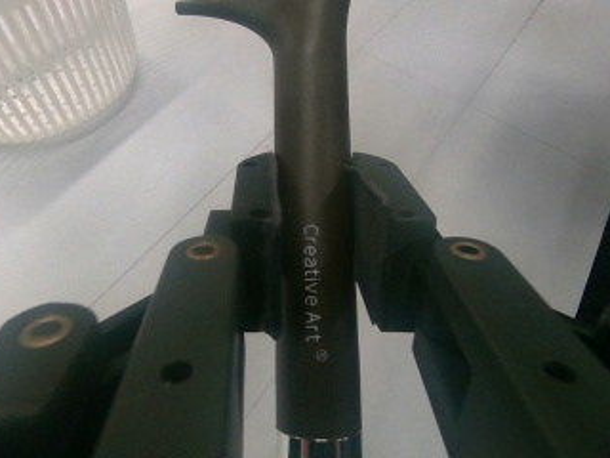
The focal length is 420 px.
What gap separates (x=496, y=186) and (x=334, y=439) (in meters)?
0.220

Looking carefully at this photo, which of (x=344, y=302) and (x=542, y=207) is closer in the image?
(x=344, y=302)

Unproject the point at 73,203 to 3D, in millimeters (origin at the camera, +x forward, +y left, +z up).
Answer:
(227, 131, 15)

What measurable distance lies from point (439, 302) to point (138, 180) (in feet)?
0.684

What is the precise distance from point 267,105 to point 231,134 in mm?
36

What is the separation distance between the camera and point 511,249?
24.1 centimetres

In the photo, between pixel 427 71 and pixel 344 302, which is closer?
pixel 344 302

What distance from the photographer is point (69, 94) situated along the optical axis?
0.228 metres

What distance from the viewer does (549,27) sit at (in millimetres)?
363

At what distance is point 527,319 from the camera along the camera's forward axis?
64 mm

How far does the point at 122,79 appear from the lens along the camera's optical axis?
0.258 m

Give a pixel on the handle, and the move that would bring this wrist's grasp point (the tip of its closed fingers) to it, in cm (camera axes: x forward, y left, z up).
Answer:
(315, 115), offset (-1.7, -0.2, 2.0)

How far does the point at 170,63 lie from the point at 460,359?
0.957 ft

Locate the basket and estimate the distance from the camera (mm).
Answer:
(14, 65), 196 mm

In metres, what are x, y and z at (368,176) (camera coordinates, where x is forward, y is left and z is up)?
(0.092, -0.014, 0.012)

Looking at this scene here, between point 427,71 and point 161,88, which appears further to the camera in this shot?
point 427,71

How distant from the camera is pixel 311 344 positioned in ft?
0.300

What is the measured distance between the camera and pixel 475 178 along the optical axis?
0.872ft

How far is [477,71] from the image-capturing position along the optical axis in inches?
12.68
